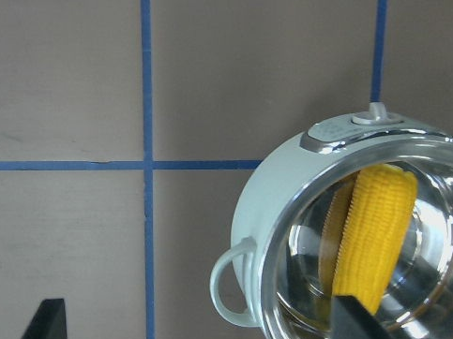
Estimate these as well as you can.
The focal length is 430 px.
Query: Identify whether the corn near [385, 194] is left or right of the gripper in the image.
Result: right
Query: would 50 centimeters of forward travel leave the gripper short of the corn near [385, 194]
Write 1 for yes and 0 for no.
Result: 0
